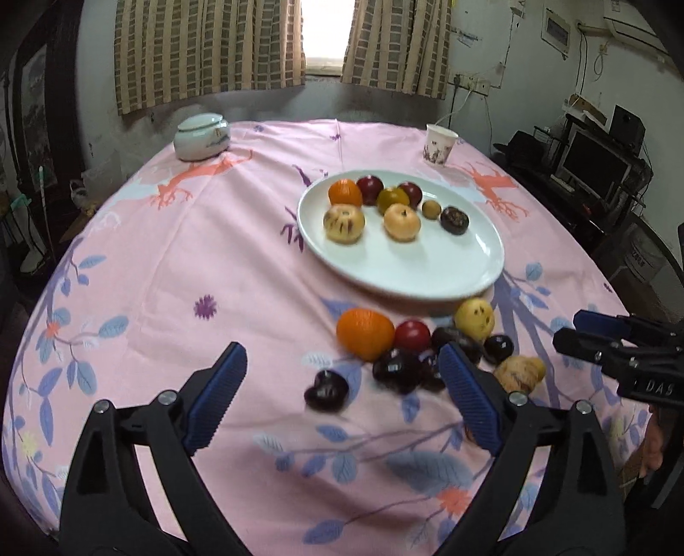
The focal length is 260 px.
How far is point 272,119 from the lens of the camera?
103.3 cm

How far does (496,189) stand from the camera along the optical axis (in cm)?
45.8

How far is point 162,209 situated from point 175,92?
0.966m

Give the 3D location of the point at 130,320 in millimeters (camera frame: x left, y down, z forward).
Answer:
(212, 50, 197)

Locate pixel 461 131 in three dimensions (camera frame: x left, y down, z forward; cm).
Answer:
(-61.9, -72.3, 112.5)

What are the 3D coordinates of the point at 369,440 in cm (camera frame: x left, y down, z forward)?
(-1.9, 11.8, 15.5)

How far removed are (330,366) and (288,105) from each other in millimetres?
1167

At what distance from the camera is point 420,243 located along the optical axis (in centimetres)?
31.2

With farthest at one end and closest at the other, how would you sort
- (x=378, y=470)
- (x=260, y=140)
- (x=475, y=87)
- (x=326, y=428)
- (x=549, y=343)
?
(x=475, y=87) → (x=260, y=140) → (x=549, y=343) → (x=326, y=428) → (x=378, y=470)

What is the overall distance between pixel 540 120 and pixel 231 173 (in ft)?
5.438

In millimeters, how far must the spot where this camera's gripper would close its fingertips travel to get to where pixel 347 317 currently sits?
62

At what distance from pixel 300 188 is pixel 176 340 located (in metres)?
0.285

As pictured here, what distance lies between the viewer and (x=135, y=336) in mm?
187

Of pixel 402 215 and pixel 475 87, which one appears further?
pixel 475 87

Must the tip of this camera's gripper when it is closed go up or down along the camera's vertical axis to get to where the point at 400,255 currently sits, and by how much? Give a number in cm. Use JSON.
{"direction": "up", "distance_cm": 5.3}

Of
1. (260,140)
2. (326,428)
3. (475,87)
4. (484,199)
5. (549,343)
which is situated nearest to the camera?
(326,428)

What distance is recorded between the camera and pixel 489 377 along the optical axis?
81 mm

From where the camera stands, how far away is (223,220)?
31.8 centimetres

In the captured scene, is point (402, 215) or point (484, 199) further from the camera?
point (484, 199)

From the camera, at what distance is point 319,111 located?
1.038 meters

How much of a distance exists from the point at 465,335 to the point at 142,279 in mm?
328

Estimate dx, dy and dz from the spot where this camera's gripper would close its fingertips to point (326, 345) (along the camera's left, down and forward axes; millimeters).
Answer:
(12, 26, 80)

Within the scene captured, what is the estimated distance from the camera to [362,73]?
856 millimetres

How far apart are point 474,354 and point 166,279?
30.4cm

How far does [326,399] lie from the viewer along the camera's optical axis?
0.161 meters

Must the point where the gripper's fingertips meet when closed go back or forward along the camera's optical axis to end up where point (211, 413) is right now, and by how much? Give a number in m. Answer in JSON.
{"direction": "back", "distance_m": 0.057}

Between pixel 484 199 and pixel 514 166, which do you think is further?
pixel 514 166
